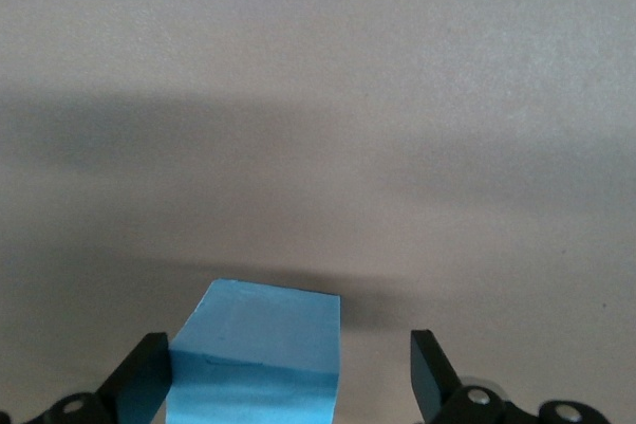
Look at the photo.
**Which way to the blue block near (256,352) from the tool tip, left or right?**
Left.

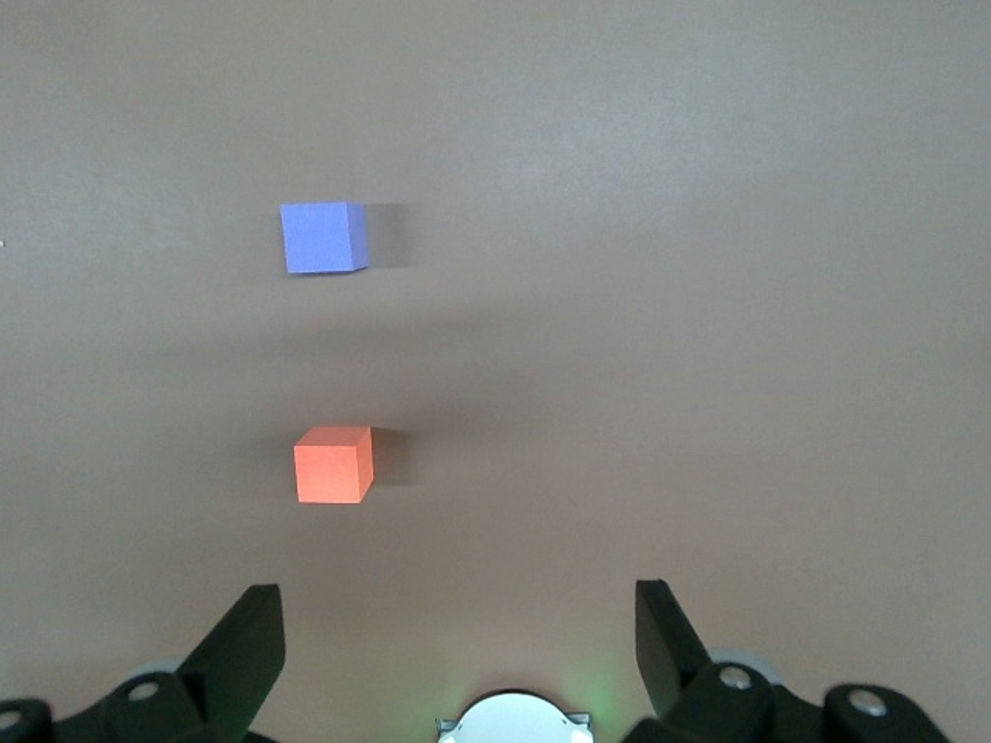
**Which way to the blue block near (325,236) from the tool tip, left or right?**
Left.

